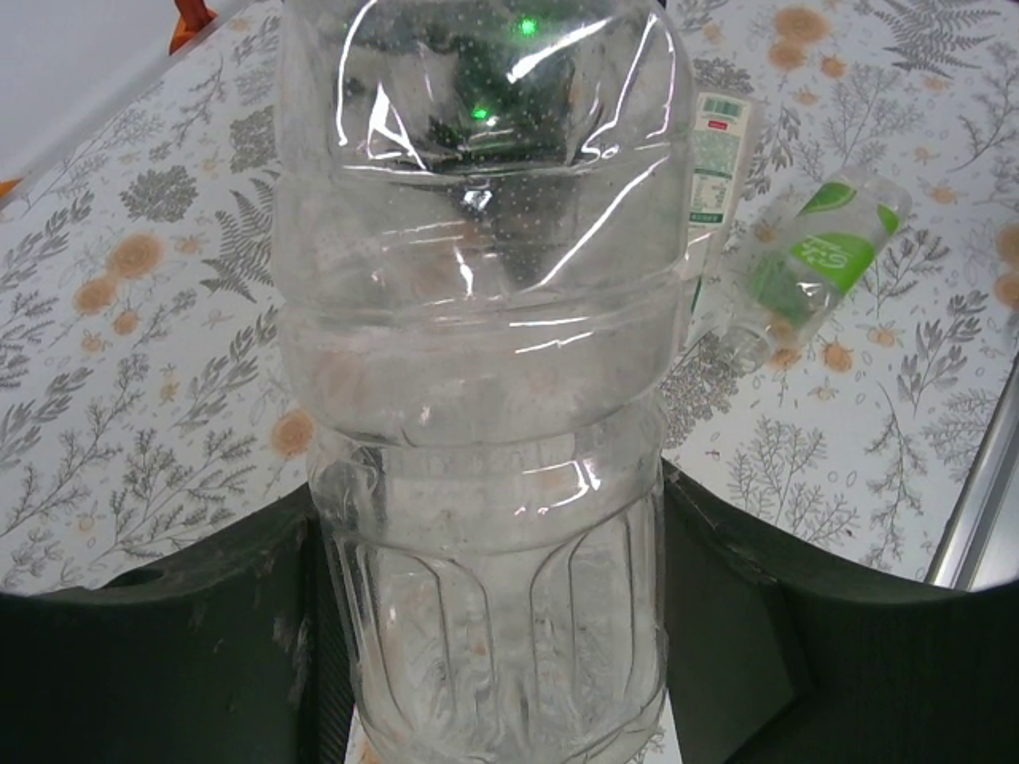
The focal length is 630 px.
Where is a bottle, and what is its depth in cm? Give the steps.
Location: (801, 279)
Opposite edges: (732, 362), (884, 178)
Apparent span = √((884 − 732)² + (362 − 178)²) = 239 px
Real span ≈ 15.5 cm
Distance = focal length × real span / apparent span = 630 × 15.5 / 239 = 40.9 cm
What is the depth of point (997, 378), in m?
0.41
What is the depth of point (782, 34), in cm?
54.1
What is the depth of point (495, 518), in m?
0.10
